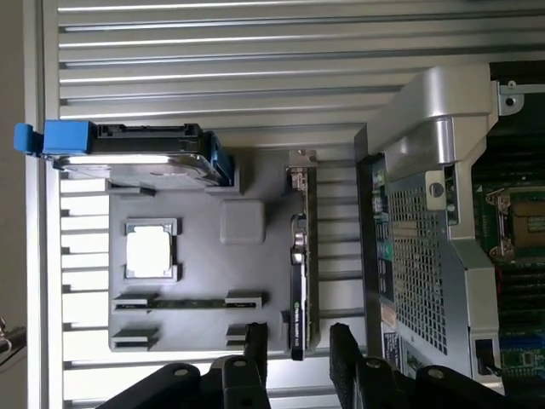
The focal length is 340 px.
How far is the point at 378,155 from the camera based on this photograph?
1.019ft

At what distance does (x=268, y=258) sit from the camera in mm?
351

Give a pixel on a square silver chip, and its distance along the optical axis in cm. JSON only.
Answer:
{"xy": [149, 252], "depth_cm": 33.5}

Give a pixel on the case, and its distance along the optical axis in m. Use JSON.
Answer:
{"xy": [426, 112], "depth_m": 0.198}

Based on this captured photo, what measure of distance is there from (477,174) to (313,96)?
18.8 centimetres

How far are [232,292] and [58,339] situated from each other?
0.629ft

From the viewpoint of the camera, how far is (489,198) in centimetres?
34.0

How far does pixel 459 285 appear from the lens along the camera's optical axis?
193 mm

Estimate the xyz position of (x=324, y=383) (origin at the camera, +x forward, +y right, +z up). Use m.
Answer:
(0.344, 0.055, -0.181)

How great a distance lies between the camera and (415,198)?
248 mm

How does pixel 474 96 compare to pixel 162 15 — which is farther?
pixel 162 15

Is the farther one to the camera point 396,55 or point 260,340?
point 396,55

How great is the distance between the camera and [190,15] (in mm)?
368

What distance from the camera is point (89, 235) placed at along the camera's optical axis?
356 millimetres

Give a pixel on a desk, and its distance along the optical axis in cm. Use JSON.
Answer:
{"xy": [214, 51], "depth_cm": 36.7}

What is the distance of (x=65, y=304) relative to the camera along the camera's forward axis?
1.160ft

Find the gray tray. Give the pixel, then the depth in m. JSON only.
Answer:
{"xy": [205, 282], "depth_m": 0.349}

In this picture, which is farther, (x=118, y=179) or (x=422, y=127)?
(x=118, y=179)

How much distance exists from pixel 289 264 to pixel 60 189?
0.848 feet

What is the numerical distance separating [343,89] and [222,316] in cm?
27.5

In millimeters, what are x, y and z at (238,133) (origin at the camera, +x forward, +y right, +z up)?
(363, -36, 81)
